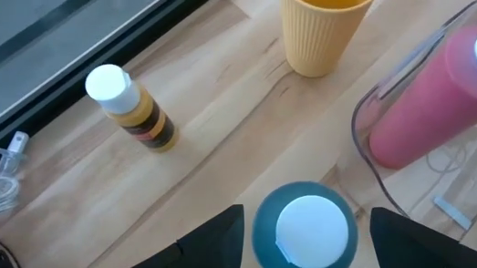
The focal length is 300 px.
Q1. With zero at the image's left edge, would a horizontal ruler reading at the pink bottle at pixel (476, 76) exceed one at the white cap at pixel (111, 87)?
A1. Yes.

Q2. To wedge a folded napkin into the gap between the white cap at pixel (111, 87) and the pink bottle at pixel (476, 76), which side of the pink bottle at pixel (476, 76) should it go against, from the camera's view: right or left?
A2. Left.

